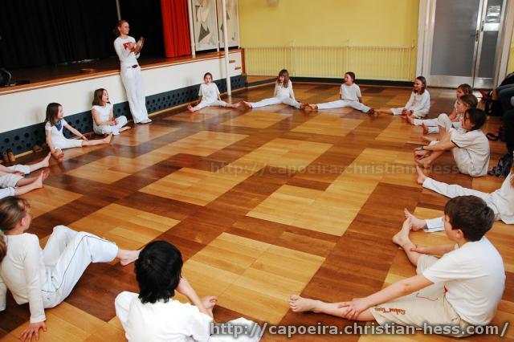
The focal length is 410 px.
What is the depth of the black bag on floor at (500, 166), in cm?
364.1
